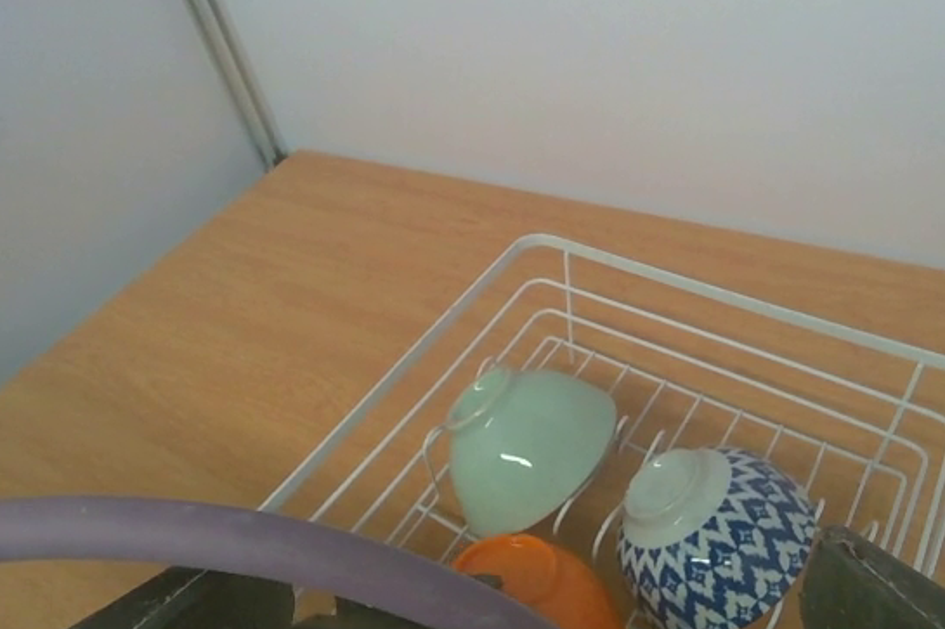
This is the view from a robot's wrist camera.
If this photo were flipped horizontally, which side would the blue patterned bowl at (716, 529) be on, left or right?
Left.
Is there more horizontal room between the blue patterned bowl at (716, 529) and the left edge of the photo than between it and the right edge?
Yes.
